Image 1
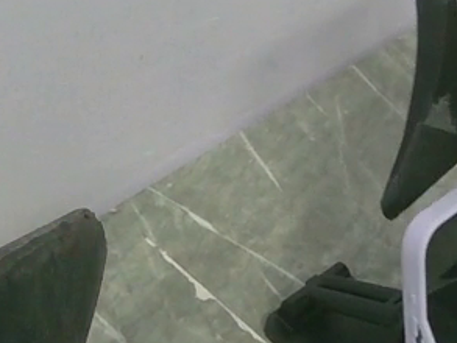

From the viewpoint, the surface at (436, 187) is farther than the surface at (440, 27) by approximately 18.6 cm.
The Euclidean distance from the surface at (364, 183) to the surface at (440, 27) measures 20.3 cm.
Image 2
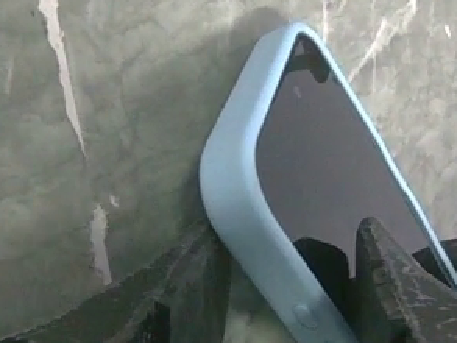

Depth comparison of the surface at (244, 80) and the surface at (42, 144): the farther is the surface at (244, 80).
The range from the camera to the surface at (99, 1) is 14.4 cm.
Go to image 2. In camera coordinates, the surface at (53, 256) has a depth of 13.4 cm.
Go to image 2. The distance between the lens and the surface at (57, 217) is 13.5 cm.
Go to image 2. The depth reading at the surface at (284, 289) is 14.1 cm.
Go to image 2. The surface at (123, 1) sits 14.8 cm from the camera.
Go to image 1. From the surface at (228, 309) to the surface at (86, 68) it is 16.7 cm.
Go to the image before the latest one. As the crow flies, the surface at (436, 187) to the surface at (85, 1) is 29.6 cm.
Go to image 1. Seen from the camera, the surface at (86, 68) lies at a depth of 39.3 cm.
